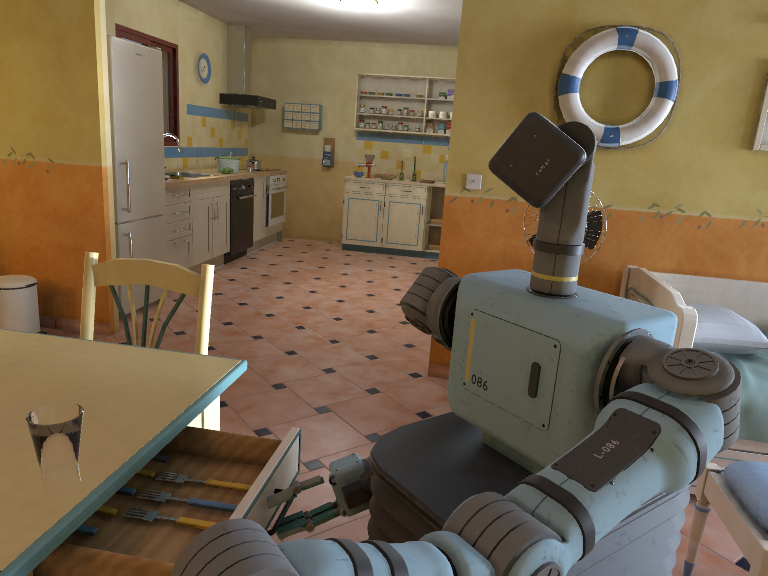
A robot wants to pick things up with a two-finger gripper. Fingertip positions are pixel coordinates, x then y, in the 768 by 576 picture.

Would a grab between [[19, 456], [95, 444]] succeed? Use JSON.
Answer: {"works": false, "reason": "slips"}

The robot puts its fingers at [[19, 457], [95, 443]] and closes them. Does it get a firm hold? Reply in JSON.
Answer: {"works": false, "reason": "slips"}

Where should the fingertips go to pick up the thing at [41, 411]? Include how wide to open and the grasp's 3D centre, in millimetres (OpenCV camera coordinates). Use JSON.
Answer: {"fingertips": [[19, 438], [92, 426]], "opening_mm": 90, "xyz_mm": [-467, 207, 824]}

